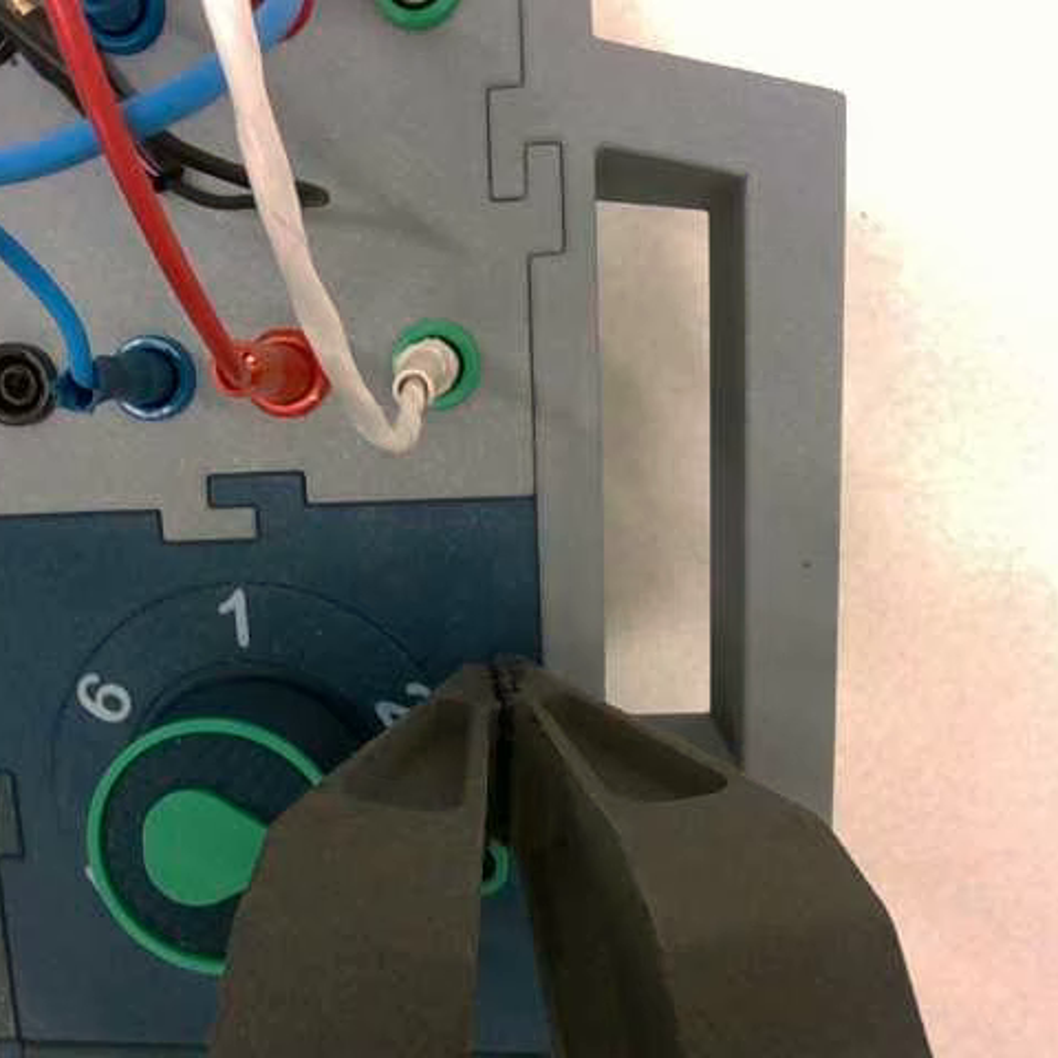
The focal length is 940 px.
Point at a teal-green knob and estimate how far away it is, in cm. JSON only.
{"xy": [203, 843], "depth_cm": 14.0}
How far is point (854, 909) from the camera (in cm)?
7.2
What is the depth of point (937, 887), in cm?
24.4
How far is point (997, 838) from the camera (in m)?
0.241
